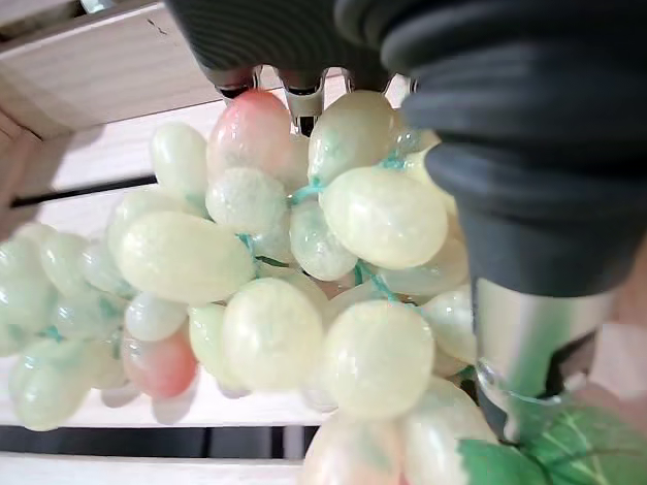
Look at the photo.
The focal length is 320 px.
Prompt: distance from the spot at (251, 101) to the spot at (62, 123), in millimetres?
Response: 252 millimetres.

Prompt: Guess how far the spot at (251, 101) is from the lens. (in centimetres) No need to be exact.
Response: 11 centimetres.

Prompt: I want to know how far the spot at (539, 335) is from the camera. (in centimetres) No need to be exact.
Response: 6 centimetres.

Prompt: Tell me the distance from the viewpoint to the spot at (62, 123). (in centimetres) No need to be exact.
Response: 27 centimetres.

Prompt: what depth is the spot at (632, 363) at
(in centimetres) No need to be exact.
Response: 12 centimetres.

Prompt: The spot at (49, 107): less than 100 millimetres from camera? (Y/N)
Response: N.

